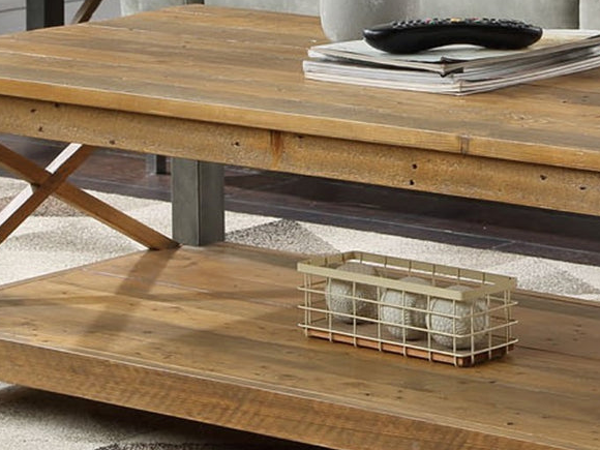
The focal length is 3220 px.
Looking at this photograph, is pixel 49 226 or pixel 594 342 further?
pixel 49 226

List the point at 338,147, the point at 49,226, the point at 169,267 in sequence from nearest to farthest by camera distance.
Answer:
the point at 338,147 → the point at 169,267 → the point at 49,226

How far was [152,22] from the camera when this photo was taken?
4.13 metres

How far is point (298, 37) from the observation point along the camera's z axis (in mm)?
3960

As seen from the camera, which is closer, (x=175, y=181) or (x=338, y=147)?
(x=338, y=147)

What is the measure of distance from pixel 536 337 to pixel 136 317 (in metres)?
0.49

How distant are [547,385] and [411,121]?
387 millimetres

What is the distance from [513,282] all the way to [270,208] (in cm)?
187

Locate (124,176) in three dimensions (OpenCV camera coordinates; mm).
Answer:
(-317, -88, 5837)

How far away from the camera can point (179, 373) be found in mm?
3430

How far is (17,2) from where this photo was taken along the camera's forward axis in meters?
7.73

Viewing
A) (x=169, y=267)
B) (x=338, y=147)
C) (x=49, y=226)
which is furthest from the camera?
(x=49, y=226)

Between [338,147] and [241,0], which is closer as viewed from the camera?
[338,147]

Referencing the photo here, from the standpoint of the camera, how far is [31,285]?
4.04 meters

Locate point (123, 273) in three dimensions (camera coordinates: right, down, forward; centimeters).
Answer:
(-22, 6, 411)

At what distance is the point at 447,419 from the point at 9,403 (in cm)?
79

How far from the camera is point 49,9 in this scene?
647 centimetres

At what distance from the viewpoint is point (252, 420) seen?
11.0ft

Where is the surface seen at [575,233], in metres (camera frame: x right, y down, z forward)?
(0.44, 0.01, 5.11)

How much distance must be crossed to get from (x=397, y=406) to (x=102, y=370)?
0.43 metres

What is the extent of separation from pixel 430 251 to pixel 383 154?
179 cm

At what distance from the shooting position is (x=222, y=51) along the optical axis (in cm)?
379

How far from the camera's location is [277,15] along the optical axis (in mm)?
4256
